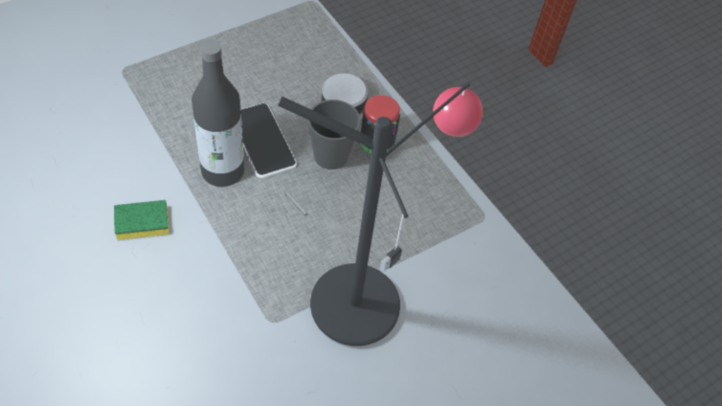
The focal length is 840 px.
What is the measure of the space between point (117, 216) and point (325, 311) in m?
0.379

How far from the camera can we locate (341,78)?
1573mm

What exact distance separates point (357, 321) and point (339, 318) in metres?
0.029

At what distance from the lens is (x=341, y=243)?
1.412 m

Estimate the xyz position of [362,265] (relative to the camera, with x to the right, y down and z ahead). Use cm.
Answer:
(0.2, 9.1, 122.5)

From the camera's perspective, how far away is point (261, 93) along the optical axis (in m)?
1.585

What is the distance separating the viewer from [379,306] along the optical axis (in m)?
1.335

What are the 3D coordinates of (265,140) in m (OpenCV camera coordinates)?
(-0.171, -0.113, 1.512)

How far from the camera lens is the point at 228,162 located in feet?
4.609

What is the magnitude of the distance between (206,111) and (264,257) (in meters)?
0.259

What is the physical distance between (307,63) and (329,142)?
0.283m

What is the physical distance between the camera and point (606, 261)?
8.367ft

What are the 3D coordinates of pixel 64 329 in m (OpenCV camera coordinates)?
(-0.456, 0.195, 1.286)

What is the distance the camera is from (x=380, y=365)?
4.249ft

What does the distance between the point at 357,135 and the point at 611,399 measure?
61.6cm

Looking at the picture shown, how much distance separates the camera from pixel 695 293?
2513 millimetres

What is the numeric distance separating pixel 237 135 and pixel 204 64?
0.160 meters

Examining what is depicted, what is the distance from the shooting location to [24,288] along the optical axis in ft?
4.329
